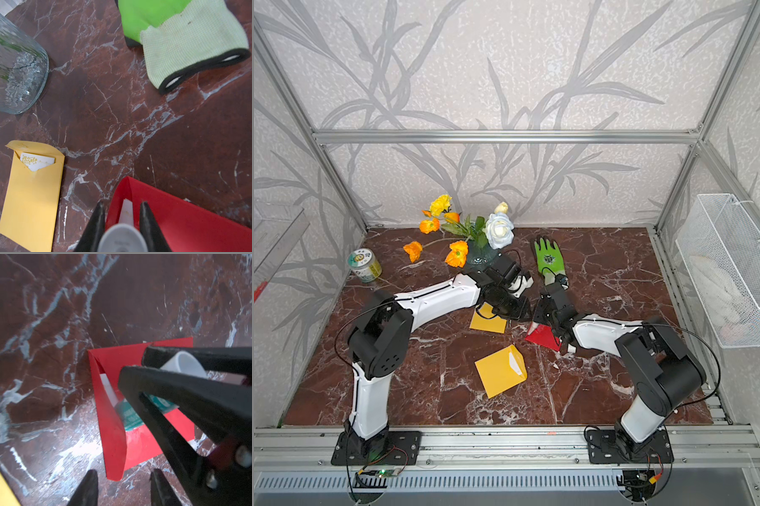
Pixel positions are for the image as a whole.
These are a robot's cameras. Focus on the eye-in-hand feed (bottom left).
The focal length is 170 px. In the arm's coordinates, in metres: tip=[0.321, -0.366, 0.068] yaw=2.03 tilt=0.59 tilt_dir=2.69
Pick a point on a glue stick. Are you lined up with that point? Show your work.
Glue stick: at (185, 364)
Spot straight below the gripper: (94, 438)
Error right in the image: about 0.027 m
Error up in the image: about 0.060 m
Image right, in the arm's axes = (cos(yaw), sin(yaw)) = (cos(2.03), sin(2.03)) = (-0.443, 0.896)
Image up, in the arm's axes = (-sin(yaw), cos(yaw)) = (-0.896, -0.443)
Move = error right * image right + error up * image up = 0.027 * (-0.443, 0.896) + 0.060 * (-0.896, -0.443) = (-0.066, -0.002) m
Target = tip + move = (0.321, -0.366) + (-0.066, -0.002) = (0.255, -0.368) m
Length of the move = sqrt((-0.066)^2 + (-0.002)^2) = 0.066 m
Lined up (within 0.02 m)? 0.066 >= 0.02, so no
